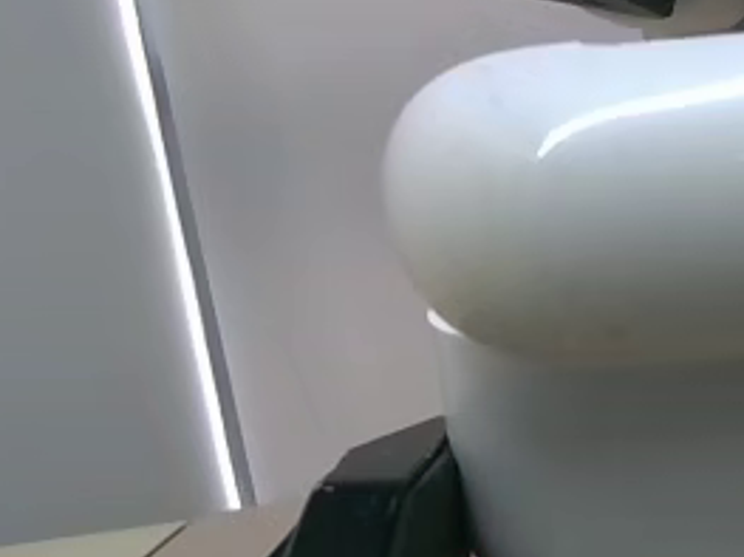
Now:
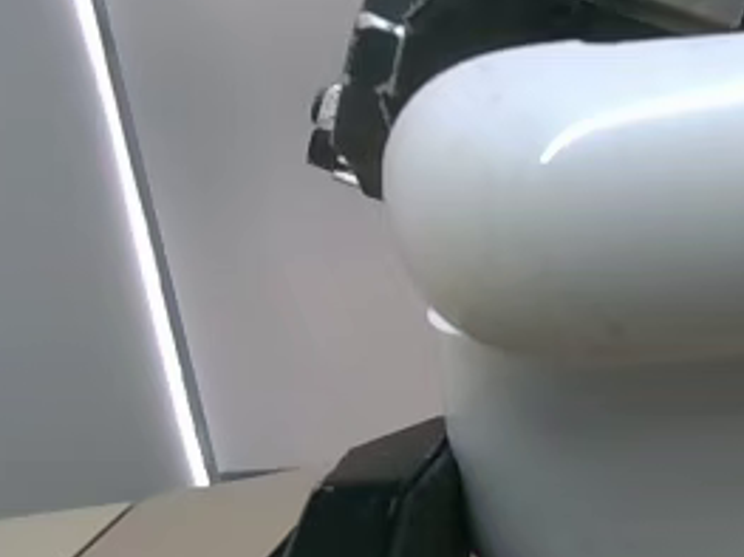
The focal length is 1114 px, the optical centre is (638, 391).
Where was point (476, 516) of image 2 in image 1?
on the gripper
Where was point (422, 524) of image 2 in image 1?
on the gripper
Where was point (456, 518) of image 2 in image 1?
on the gripper
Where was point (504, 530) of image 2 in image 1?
on the gripper
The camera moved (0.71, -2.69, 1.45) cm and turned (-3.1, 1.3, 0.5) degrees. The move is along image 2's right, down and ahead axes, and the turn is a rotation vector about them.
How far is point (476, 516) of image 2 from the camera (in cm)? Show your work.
Same point in image 1: it moves with the camera, so can't triangulate
Depth by eye ≈ 8.9 cm
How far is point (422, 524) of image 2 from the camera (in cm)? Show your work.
Same point in image 1: it moves with the camera, so can't triangulate
Depth by eye ≈ 7.9 cm
